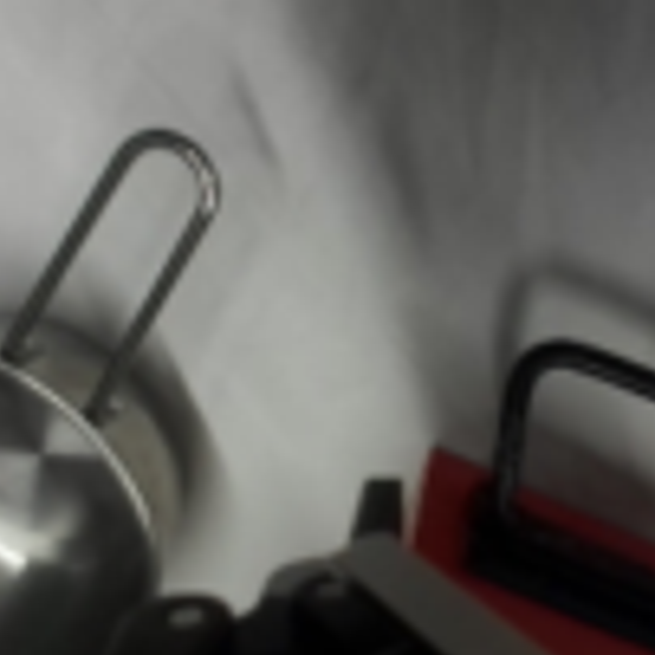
Q: For the log: distance between the spot at pixel (256,288) and the spot at pixel (113,126)? Answer in centimeters.
A: about 6.3cm
Q: Guess how far the long handle @ (119,262) is from the lens. Answer in centimeters.
A: about 27.1cm
Q: Let me know how far beyond the spot at pixel (191,236) the spot at pixel (249,541) sits along the viewing direction. Answer in centimeters.
A: about 8.5cm
